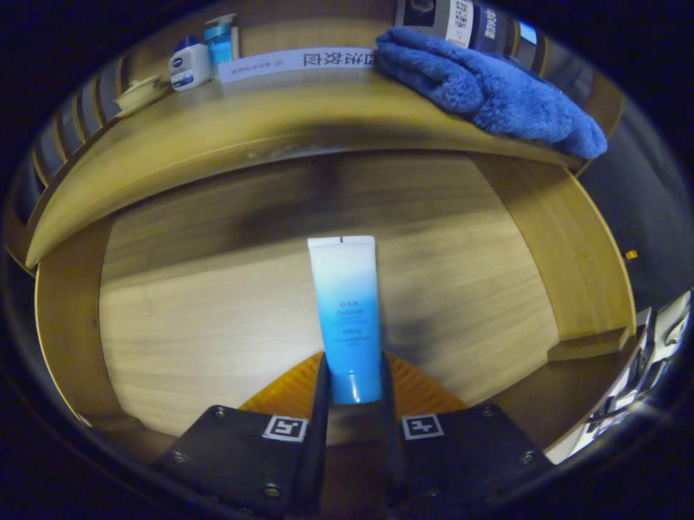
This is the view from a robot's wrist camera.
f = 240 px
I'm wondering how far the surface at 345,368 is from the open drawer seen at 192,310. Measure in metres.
About 0.133 m

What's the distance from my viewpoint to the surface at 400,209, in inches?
About 8.2 in

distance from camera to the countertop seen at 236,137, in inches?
About 3.1 in

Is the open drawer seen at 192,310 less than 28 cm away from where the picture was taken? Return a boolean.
True

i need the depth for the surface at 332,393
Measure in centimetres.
About 12.0 cm

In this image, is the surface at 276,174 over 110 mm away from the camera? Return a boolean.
True

